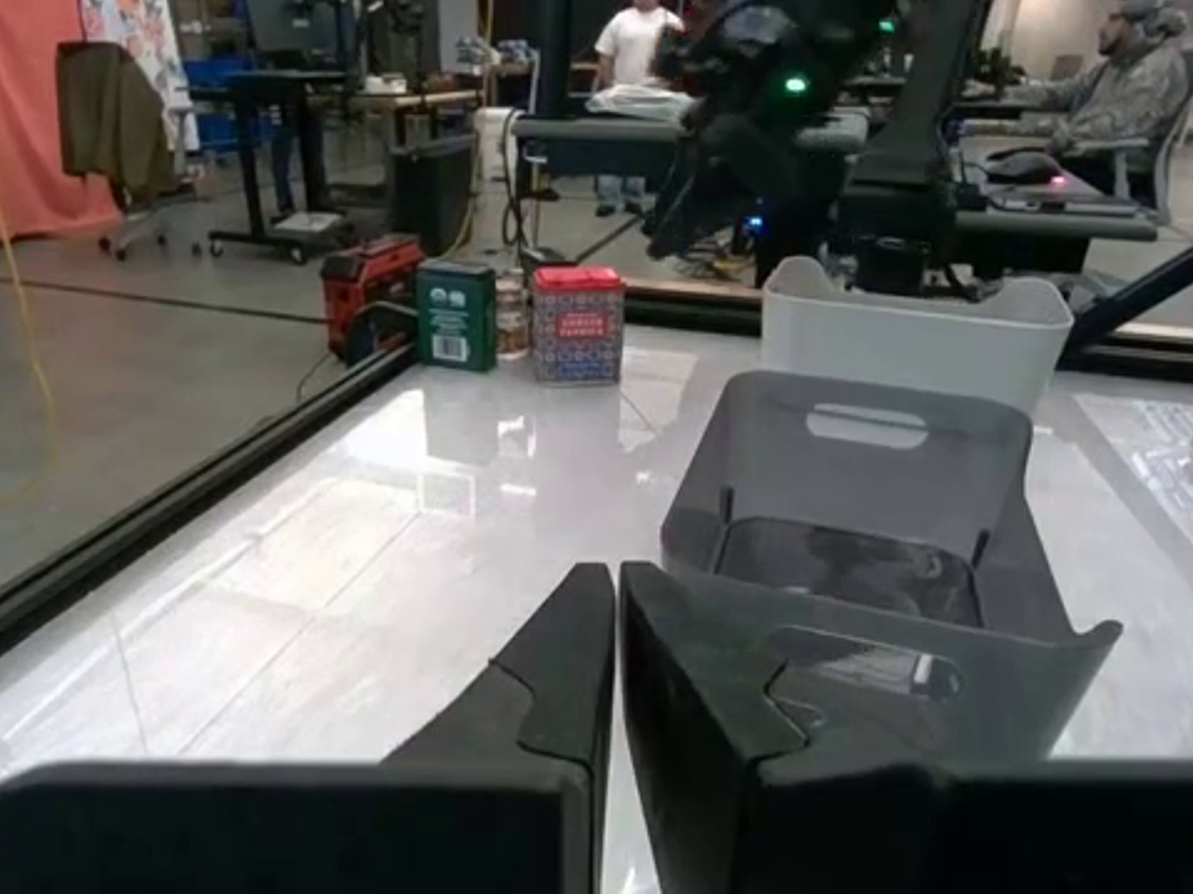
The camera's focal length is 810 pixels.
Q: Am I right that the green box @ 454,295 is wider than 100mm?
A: no
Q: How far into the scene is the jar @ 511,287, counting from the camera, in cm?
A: It's 64.6cm away.
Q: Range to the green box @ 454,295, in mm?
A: It's 619mm away.
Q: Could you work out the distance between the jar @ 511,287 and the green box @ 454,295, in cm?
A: Around 5.2cm.
